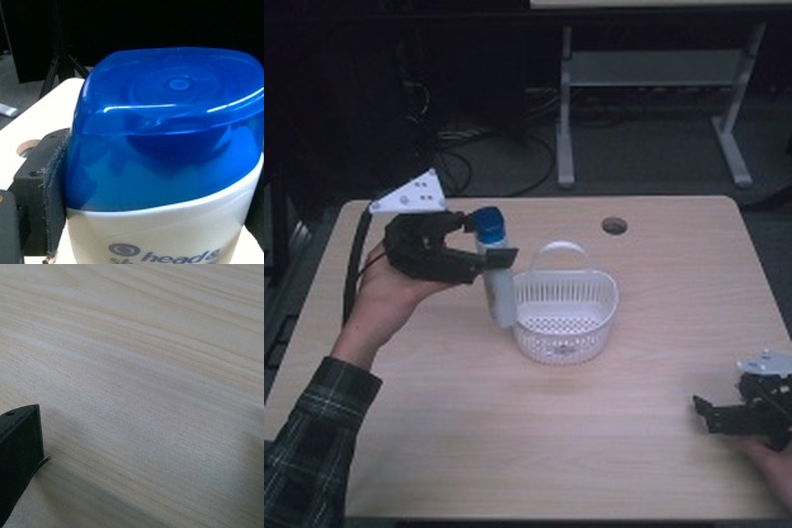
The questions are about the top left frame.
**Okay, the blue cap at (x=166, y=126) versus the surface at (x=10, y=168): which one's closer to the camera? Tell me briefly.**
Should be the blue cap at (x=166, y=126).

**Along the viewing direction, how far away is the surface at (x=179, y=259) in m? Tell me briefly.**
Around 0.077 metres.

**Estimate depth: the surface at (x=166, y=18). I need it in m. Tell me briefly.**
Its depth is about 1.033 metres.

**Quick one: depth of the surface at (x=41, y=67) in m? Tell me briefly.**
The depth is 1.704 metres.

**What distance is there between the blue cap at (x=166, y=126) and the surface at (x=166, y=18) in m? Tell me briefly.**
Roughly 1.068 metres in a straight line.

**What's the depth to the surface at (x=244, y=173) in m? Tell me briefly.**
Approximately 0.071 metres.

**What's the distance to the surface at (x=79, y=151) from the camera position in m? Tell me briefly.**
Depth: 0.069 metres.

